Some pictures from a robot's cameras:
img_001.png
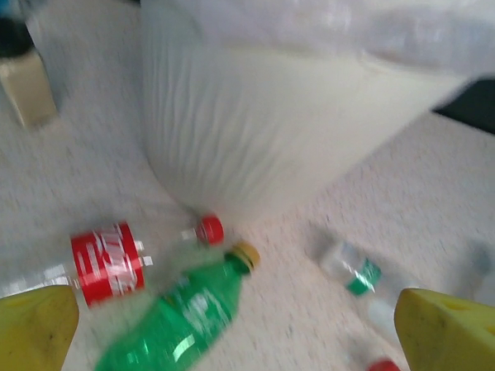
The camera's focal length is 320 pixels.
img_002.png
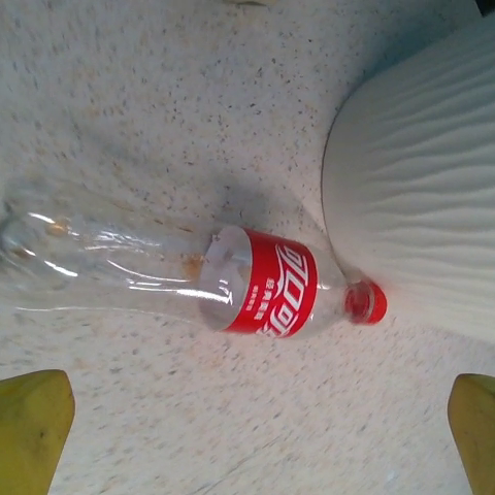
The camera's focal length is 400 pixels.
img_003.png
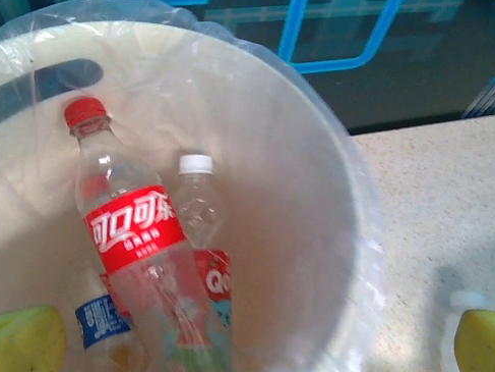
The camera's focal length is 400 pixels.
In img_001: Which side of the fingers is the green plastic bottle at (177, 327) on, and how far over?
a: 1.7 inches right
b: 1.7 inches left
b
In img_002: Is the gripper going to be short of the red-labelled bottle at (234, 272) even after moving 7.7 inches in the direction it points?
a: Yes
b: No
b
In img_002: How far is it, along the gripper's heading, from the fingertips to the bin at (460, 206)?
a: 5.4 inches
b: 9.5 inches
a
